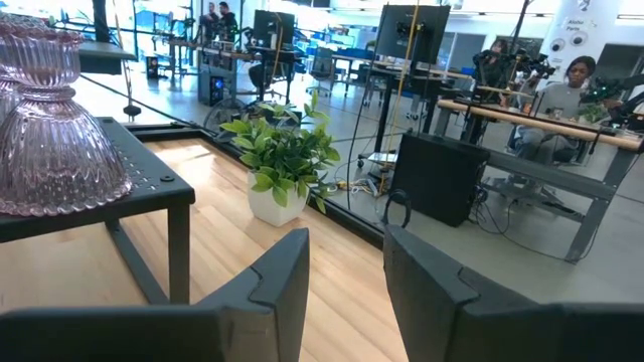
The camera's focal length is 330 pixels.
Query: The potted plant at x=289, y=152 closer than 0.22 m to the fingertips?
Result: No
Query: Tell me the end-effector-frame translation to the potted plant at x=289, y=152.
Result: 0.049 m to the left / 0.052 m down / 0.306 m forward
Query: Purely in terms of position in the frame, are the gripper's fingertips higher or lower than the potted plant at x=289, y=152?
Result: Lower
